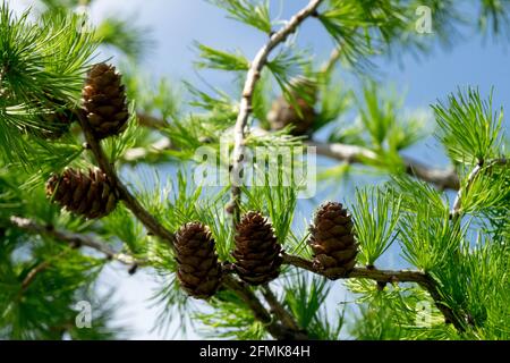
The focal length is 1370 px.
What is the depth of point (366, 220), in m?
0.58
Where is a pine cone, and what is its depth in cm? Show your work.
Pixel: (197, 261)
Endpoints: (190, 224), (204, 298)
Size in pixels = √((204 − 190)² + (298 − 224)²) = 75 px
True size ≈ 3.1 cm
Depth = focal length × true size / size in pixels = 1370 × 3.1 / 75 = 56.6 cm
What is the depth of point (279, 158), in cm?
72.0
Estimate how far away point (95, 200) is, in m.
0.60
